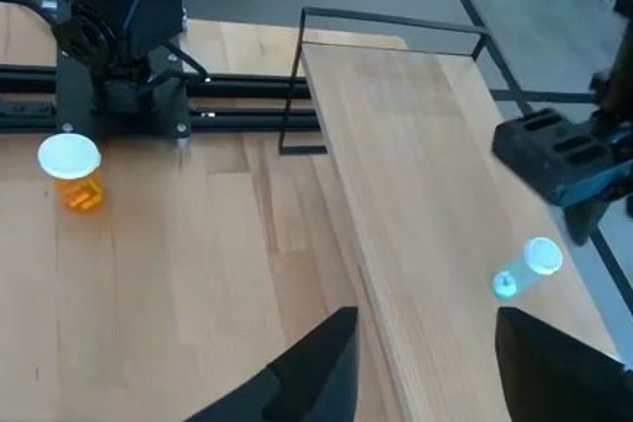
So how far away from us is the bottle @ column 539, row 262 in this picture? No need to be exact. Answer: 33 cm.
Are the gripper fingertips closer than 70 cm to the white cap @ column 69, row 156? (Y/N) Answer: Y.
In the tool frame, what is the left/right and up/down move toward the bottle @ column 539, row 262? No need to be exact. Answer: Right by 10 cm and down by 7 cm.
